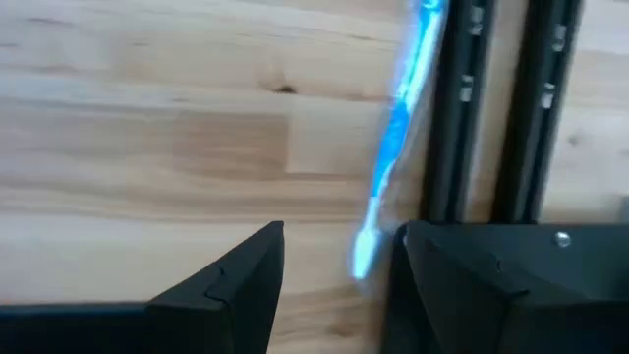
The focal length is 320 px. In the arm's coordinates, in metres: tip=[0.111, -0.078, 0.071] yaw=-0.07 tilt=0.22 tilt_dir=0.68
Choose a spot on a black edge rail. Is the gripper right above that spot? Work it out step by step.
Black edge rail: pixel (553, 16)
Spot straight below the gripper: (314, 177)
Gap right in the image ≈ 0.150 m
Gap up in the image ≈ 0.099 m
Image right, in the arm's axes = (cos(yaw), sin(yaw)) = (cos(-0.07), sin(-0.07)) = (0.998, -0.070)
Image up, in the arm's axes = (-sin(yaw), cos(yaw)) = (0.070, 0.998)
Move = gap right · image right + gap up · image up = 0.150 · (0.998, -0.070) + 0.099 · (0.070, 0.998) = (0.157, 0.088) m
Target = tip + move = (0.111, -0.078) + (0.157, 0.088) = (0.268, 0.010) m
Length of the move = √(0.157² + 0.088²) = 0.180 m
Lined up (within 0.02 m)? 0.180 ≥ 0.02, so no
